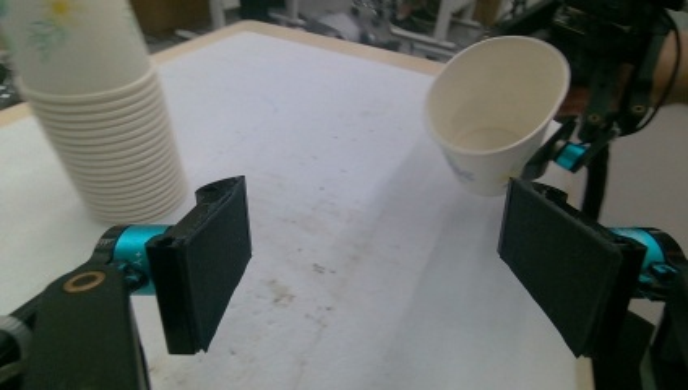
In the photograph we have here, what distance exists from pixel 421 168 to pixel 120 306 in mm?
304

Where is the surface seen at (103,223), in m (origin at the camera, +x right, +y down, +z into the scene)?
(-0.173, 0.021, 0.251)

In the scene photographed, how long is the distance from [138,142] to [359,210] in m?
0.162

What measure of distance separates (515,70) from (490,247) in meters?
0.127

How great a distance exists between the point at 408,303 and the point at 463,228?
0.287 ft

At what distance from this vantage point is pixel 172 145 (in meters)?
0.254

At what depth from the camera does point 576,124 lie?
20.9cm

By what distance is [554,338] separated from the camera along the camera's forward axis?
214 mm

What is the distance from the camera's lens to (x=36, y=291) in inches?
8.24

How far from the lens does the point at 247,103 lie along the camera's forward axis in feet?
1.328

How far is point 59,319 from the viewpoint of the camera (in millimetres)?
53

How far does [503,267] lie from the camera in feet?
0.829

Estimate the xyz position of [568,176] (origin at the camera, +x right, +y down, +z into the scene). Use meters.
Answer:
(0.223, -0.018, 0.348)

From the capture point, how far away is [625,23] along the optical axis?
0.205 meters

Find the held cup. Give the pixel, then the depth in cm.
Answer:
(495, 114), 23.6 cm

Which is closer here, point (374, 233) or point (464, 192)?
point (374, 233)

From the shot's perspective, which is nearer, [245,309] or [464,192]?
[245,309]

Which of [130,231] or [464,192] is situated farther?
[464,192]
